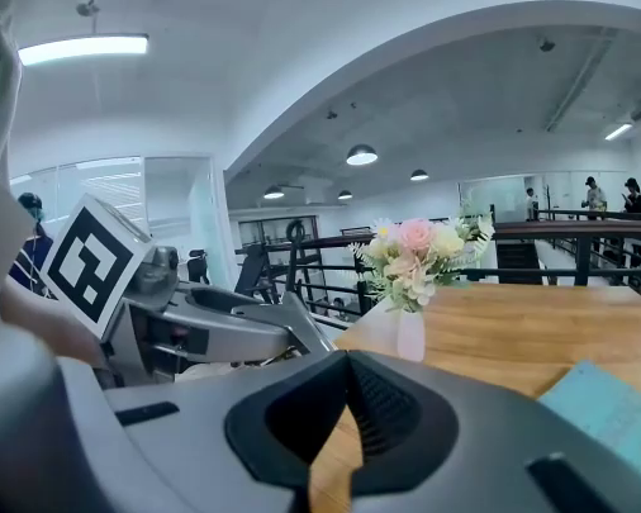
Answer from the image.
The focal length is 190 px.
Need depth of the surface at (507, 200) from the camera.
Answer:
334.4 cm.
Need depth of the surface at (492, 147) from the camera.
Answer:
310.9 cm.
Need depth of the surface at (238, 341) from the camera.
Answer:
12.1 cm.
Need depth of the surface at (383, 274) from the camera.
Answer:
26.6 cm.
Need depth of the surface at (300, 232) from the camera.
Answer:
139.9 cm.
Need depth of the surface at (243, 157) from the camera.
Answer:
221.1 cm.
